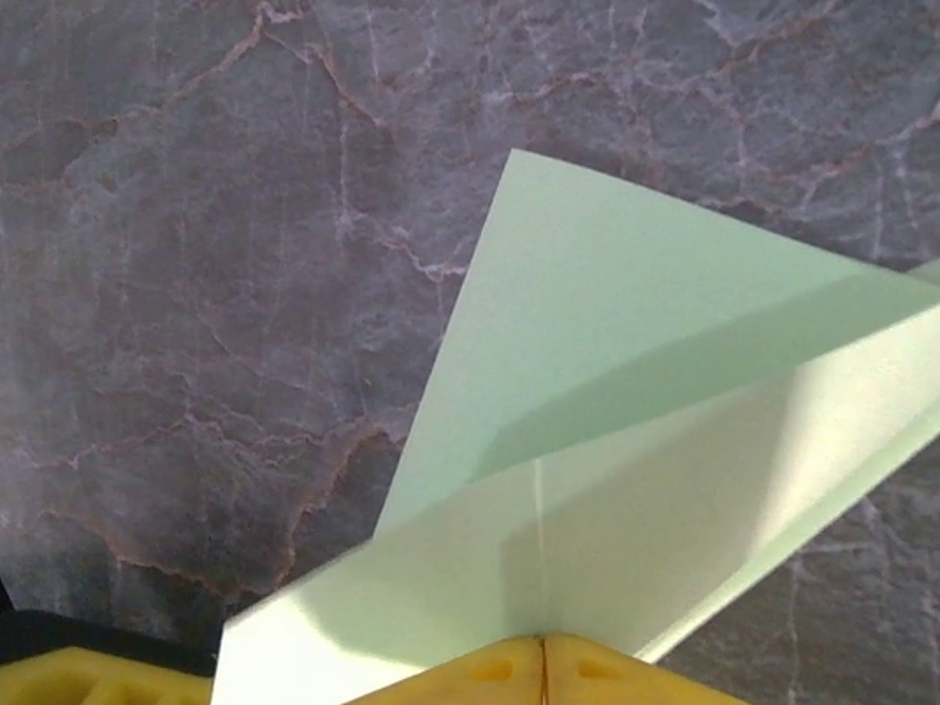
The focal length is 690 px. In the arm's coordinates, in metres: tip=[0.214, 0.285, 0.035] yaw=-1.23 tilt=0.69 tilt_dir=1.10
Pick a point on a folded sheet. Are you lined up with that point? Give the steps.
Folded sheet: at (679, 380)
Going straight down, the gripper lands at: (606, 630)
Offset right in the picture ~ 0.012 m
Offset up in the picture ~ 0.040 m
Picture right, in the arm's axes = (cos(yaw), sin(yaw)) = (cos(-1.23), sin(-1.23)) = (0.334, -0.942)
Picture up, in the arm's axes = (-sin(yaw), cos(yaw)) = (0.942, 0.334)
Move = offset right * picture right + offset up * picture up = 0.012 * (0.334, -0.942) + 0.040 * (0.942, 0.334) = (0.042, 0.002) m
New position = tip + move = (0.214, 0.285) + (0.042, 0.002) = (0.256, 0.287) m
Length of the move = sqrt(0.042**2 + 0.002**2) = 0.042 m
Lined up (within 0.02 m)? 0.042 >= 0.02, so no
